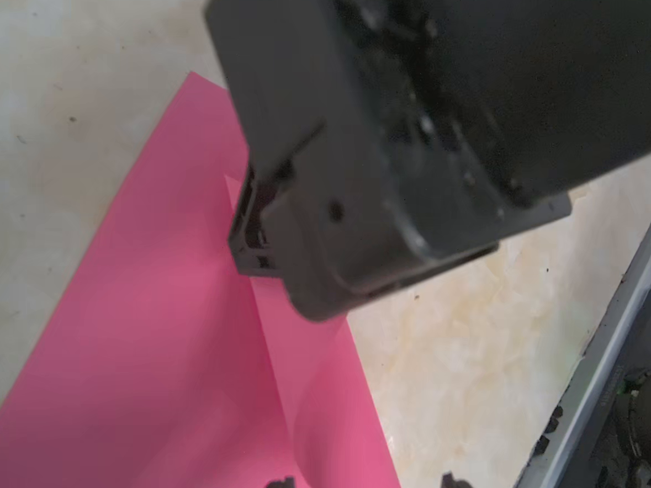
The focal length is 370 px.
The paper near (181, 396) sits 91 mm from the gripper's fingertips.
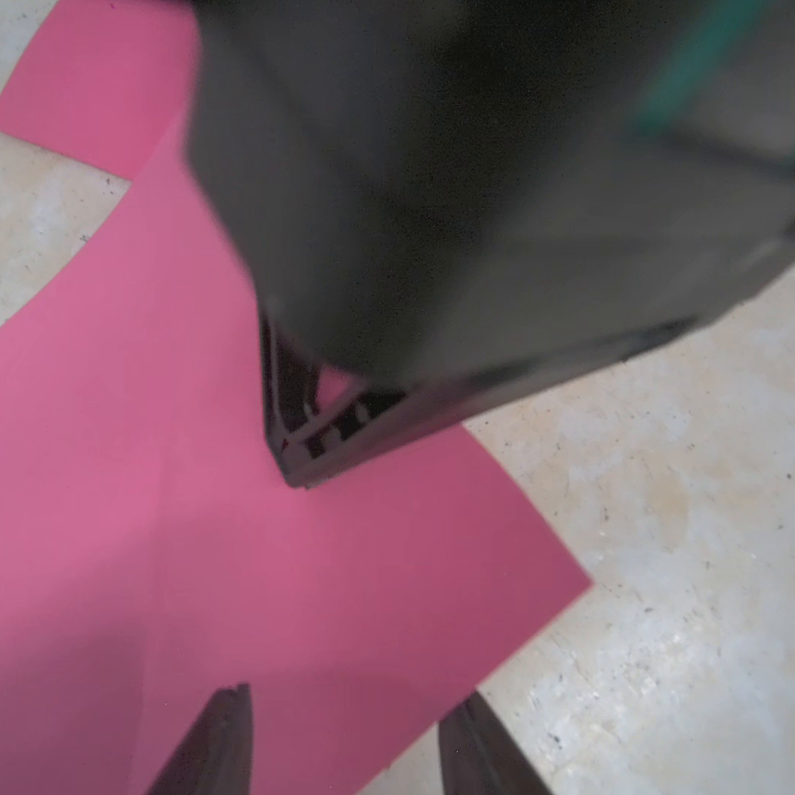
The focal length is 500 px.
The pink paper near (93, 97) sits 221 mm from the gripper's fingertips.
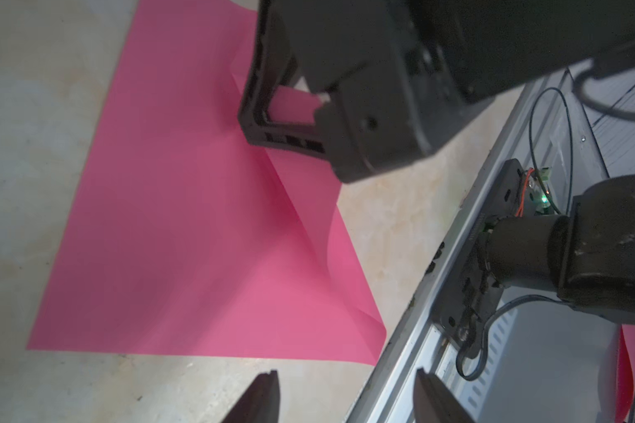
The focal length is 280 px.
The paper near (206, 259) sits 97 mm from the gripper's fingertips.
